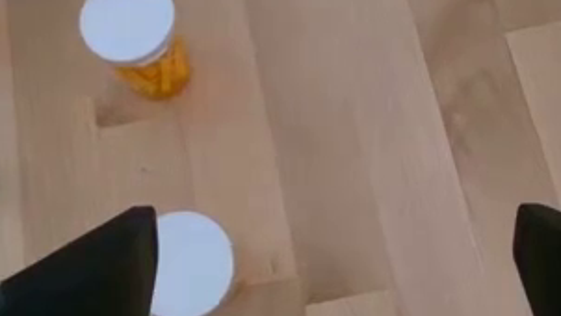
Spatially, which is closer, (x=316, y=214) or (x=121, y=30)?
(x=121, y=30)

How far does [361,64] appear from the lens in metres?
0.34

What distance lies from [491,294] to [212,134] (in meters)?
0.17

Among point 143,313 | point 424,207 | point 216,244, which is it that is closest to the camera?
point 143,313

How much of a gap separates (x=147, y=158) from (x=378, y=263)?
0.447ft

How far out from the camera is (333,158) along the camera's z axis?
1.075 ft

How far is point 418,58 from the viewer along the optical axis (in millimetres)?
340

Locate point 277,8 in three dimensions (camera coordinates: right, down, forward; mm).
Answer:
(-2, -88, 352)

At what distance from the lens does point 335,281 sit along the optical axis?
1.021 feet

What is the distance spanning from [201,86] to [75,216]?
0.10 meters

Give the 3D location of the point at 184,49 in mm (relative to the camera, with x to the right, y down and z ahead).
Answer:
(-54, -61, 337)

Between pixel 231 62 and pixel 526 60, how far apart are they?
6.60 inches

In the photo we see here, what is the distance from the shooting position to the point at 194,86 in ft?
1.12

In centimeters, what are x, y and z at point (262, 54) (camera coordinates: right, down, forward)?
(-1.0, -5.9, 34.5)

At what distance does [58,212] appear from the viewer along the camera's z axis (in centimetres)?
32.6

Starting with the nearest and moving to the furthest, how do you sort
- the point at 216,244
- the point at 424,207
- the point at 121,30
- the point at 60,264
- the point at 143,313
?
the point at 60,264 → the point at 143,313 → the point at 216,244 → the point at 121,30 → the point at 424,207

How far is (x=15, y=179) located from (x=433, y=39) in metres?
0.25

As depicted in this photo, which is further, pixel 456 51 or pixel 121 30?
pixel 456 51

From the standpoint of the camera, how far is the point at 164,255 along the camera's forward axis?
25.3cm

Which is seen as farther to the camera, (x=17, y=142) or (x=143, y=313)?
(x=17, y=142)

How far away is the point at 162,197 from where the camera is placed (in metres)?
0.33

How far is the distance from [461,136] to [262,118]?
0.11 m

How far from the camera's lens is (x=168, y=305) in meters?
0.25
